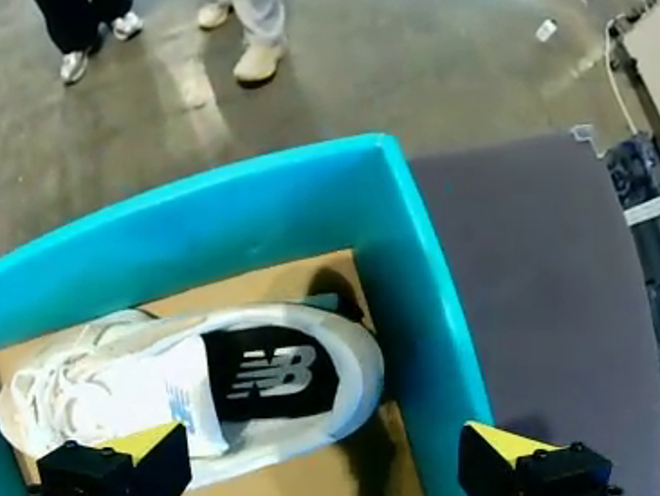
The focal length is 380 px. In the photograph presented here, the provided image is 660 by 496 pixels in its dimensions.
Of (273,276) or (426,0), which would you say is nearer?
(273,276)

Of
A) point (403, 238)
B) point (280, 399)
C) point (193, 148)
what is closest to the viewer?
point (403, 238)

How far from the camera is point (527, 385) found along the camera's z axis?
0.940 ft

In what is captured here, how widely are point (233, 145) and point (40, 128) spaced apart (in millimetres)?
831

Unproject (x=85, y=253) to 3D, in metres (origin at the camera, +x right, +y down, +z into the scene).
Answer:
(-0.119, 0.000, 0.158)

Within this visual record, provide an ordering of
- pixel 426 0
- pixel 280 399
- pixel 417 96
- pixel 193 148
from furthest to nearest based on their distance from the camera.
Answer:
pixel 426 0 > pixel 417 96 > pixel 193 148 > pixel 280 399

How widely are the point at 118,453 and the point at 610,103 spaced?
6.936ft

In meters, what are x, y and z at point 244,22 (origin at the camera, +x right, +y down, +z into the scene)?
(-0.279, -0.762, 1.088)

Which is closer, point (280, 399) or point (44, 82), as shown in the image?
point (280, 399)

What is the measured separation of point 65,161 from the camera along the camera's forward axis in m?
1.090

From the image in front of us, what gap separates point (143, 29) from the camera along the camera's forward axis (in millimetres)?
1243

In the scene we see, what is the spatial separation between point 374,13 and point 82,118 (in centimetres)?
120.7

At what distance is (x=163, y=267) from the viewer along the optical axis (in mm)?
213

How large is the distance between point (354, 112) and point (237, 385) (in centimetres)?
114.4

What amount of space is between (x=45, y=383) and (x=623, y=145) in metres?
1.552

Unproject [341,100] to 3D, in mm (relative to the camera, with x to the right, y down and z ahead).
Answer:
(40, -505, 1226)

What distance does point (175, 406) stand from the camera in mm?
160

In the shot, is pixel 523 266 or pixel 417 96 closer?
pixel 523 266

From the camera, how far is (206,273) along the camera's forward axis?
9.85 inches

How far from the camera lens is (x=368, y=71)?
126.9 cm

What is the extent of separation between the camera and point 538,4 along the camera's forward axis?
152.9cm

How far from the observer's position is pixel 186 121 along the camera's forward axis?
1155 mm

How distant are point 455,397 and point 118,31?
5.520 feet
